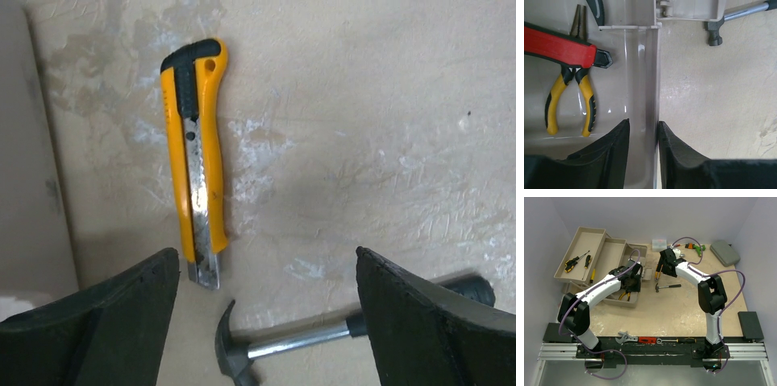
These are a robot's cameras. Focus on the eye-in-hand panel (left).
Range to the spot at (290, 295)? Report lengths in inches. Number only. 8.5
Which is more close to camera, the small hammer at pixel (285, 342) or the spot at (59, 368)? spot at (59, 368)
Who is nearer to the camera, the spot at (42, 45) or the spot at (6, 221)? spot at (6, 221)
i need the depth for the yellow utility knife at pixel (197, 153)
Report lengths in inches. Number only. 8.0
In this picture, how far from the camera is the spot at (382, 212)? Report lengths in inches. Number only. 7.8
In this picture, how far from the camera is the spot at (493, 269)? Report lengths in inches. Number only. 7.4
